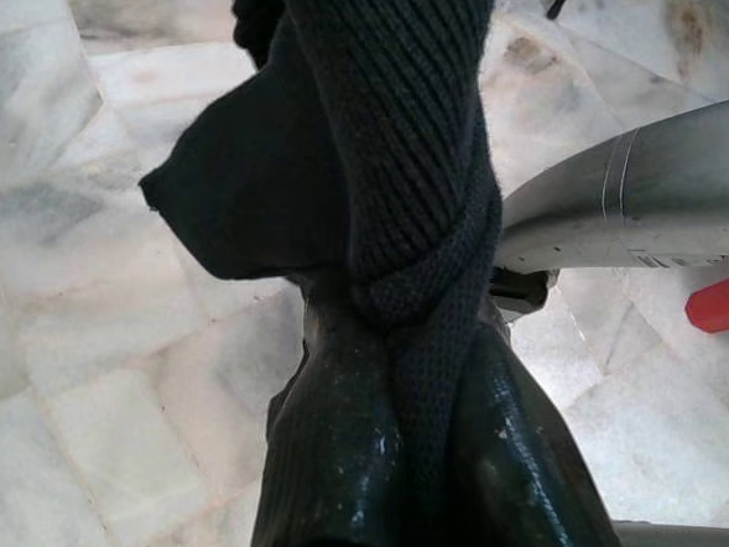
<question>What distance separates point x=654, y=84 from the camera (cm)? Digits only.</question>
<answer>107.5</answer>
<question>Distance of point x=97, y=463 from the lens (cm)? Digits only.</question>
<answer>72.1</answer>
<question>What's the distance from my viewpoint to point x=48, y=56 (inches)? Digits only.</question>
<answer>36.1</answer>
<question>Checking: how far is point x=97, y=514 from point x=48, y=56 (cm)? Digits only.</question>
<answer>79.7</answer>
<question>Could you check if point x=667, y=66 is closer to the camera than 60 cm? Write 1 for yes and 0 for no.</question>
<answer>0</answer>
